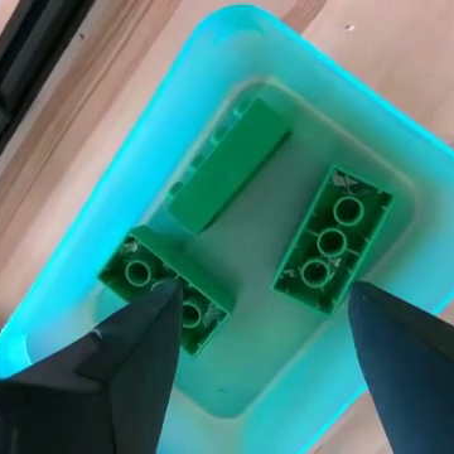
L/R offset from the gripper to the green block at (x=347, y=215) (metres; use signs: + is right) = 0.04
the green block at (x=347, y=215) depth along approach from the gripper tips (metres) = 0.08
